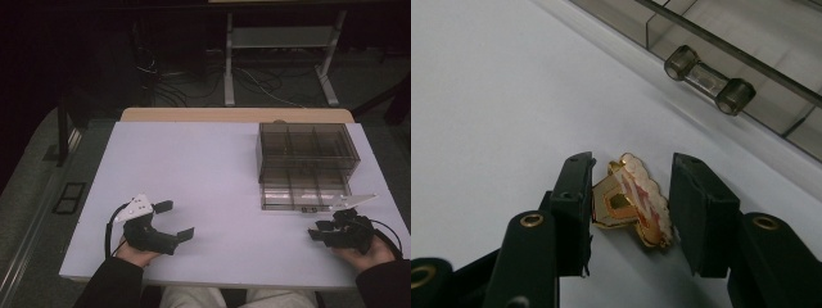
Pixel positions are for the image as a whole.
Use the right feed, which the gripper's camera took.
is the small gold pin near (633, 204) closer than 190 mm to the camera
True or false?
True.
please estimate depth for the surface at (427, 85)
Approximately 144 mm.
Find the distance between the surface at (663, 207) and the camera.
Approximately 108 mm.
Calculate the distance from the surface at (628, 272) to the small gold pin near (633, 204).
Approximately 25 mm.
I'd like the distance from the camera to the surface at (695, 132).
Approximately 119 mm.
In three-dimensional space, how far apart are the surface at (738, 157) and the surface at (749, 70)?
Approximately 41 mm.
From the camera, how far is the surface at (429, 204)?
Approximately 121 mm.
